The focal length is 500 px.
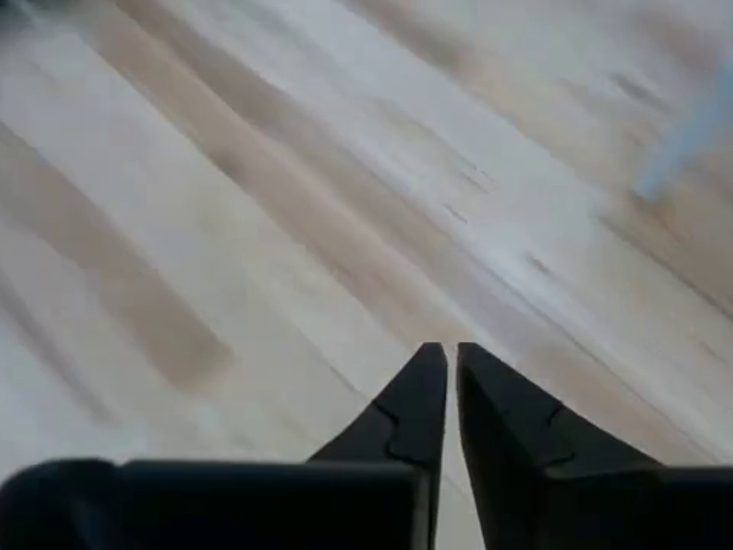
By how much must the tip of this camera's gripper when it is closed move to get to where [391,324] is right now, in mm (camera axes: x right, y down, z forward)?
(-1, 15, 235)

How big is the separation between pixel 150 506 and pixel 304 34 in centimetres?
44.9

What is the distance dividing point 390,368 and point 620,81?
276 millimetres

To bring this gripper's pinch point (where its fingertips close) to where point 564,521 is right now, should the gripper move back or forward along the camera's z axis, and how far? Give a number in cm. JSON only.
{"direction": "back", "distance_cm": 5.8}

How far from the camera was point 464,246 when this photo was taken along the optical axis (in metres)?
0.348

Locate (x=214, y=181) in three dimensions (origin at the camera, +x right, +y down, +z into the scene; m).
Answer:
(-0.119, -0.074, 0.401)

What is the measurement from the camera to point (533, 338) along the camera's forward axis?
32.2 cm

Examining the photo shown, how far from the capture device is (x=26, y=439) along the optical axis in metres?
0.369

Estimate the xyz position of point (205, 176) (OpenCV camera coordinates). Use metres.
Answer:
(-0.127, -0.078, 0.404)

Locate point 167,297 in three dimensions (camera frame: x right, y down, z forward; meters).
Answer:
(-0.148, 0.017, 0.381)

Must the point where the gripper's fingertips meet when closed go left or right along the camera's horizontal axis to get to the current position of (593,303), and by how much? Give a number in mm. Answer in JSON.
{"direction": "right", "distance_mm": 133}

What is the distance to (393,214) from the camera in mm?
365

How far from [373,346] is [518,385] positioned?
26.4 centimetres

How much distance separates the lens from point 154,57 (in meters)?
0.448

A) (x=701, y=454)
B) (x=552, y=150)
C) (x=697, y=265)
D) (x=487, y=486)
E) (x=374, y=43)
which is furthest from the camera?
(x=374, y=43)

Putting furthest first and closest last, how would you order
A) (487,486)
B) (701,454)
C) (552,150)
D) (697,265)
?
1. (552,150)
2. (697,265)
3. (701,454)
4. (487,486)

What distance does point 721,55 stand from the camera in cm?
35.2

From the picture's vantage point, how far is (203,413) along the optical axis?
13.80 inches

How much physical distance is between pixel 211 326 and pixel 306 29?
260mm

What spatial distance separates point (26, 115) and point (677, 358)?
55.4 centimetres

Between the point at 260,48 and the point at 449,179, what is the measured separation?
206 mm

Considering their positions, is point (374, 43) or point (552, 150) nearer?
point (552, 150)

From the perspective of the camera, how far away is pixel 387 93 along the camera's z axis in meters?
0.395

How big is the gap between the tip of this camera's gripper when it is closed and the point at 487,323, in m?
0.232

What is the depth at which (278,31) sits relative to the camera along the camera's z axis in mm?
431

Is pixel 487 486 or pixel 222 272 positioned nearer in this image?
pixel 487 486
